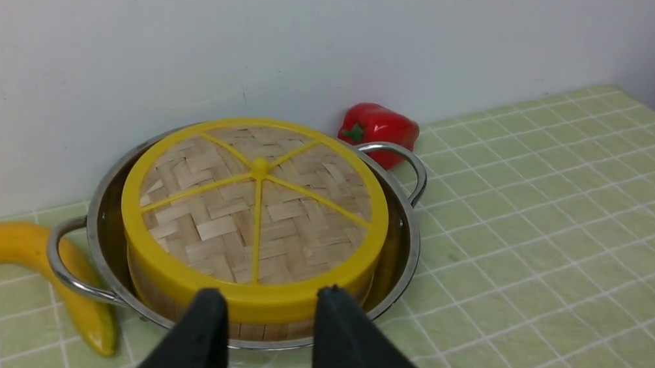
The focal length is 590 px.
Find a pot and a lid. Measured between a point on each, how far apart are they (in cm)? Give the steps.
Pot: pixel (103, 224), depth ≈ 47.8 cm
Lid: pixel (245, 182), depth ≈ 46.8 cm
Gap across the image ≈ 12.1 cm
Depth gap = 47.8 - 46.8 = 1.0 cm
Distance = √(gap across the image² + depth gap²) = √(12.1² + 1.0²) = 12.1 cm
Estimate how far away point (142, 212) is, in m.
0.45
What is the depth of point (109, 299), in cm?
41.9
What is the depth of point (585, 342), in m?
0.51
